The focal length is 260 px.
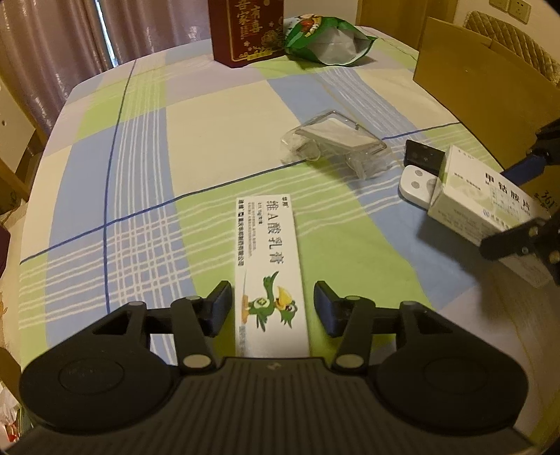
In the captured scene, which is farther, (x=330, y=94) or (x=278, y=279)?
(x=330, y=94)

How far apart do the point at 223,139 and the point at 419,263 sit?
208 mm

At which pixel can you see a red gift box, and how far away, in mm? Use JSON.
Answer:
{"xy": [244, 27], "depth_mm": 296}

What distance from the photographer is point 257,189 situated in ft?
0.688

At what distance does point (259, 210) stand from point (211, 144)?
0.118 m

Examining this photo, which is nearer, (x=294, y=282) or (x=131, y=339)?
(x=131, y=339)

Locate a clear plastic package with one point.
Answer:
[335, 143]

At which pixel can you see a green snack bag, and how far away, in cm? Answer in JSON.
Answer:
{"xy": [325, 42], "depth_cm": 31.7}

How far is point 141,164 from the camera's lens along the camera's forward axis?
231mm

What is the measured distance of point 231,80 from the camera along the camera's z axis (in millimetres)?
320

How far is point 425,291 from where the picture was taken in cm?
15.6

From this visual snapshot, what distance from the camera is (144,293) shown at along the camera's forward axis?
160 millimetres

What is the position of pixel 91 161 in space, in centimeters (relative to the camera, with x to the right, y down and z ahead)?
(-20.8, -7.0, 23.8)

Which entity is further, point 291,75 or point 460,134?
point 291,75

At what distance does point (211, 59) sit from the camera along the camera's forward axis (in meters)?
0.368

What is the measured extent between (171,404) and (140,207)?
0.190 meters

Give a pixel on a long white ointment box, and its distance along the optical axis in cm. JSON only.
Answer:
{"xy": [269, 265], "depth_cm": 14.1}

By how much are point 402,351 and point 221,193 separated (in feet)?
0.588

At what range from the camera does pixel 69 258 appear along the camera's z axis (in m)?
0.173

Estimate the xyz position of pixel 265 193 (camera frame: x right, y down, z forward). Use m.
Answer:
(-0.007, -0.024, 0.208)

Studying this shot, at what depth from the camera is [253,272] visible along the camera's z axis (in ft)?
0.458

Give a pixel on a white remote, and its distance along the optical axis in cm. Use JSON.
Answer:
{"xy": [416, 185], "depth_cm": 19.4}
